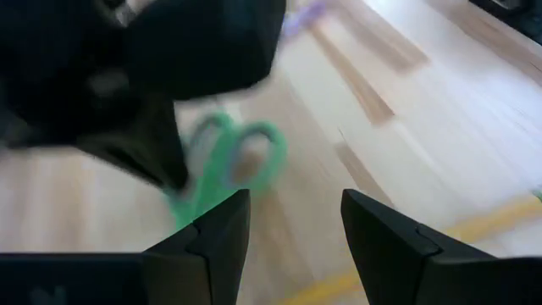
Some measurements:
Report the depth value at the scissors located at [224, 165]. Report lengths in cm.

18.6 cm.

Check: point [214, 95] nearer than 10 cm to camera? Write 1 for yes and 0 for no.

1

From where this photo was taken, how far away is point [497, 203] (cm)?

13.3 cm.

